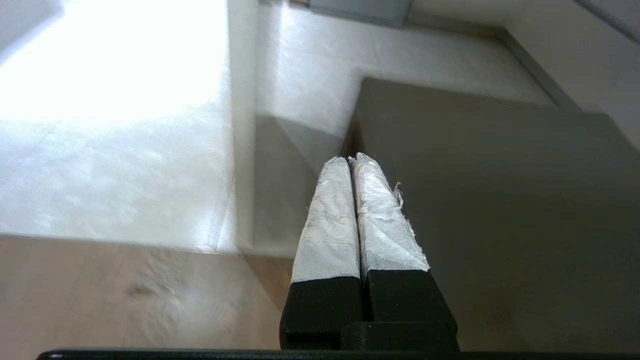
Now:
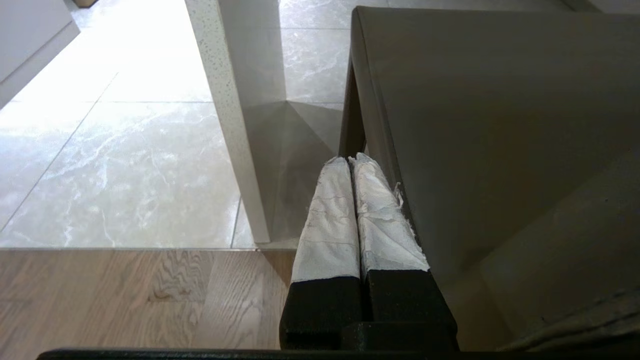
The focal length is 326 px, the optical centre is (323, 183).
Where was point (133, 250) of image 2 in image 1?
[116, 245]
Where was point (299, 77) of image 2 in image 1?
[287, 96]
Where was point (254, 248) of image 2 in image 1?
[236, 252]
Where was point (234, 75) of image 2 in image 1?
[254, 97]
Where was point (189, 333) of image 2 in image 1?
[169, 328]
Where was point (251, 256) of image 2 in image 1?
[233, 260]
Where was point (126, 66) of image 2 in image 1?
[116, 61]
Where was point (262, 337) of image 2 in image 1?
[241, 336]
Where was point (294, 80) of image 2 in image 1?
[282, 97]
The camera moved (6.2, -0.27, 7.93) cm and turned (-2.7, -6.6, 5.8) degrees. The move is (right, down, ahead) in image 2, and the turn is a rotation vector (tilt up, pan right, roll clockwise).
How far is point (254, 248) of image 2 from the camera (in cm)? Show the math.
Match in image 1: (236, 252)
Lens distortion: small
With the camera's turn undone = (236, 252) rotated by (2.7, 6.6, -5.8) degrees = (282, 241)
Shift in x = 282 - 254 = 28 px
Pixels from centre = 282 - 323 = -41 px
Depth = (focal length × move right - pixels from centre × move ahead) / shift = (326 × 6.2 - (-41) × 7.93) / 28 = (2021.2 - (-325.13)) / 28 = 2346.33 / 28 = 83.8 cm
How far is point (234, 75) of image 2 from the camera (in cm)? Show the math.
Match in image 1: (254, 97)
Lens distortion: small
With the camera's turn undone = (254, 97) rotated by (2.7, 6.6, -5.8) degrees = (283, 88)
Shift in x = 283 - 234 = 49 px
Pixels from centre = 283 - 323 = -40 px
Depth = (focal length × move right - pixels from centre × move ahead) / shift = (326 × 6.2 - (-40) × 7.93) / 49 = (2021.2 - (-317.2)) / 49 = 2338.4 / 49 = 47.7 cm
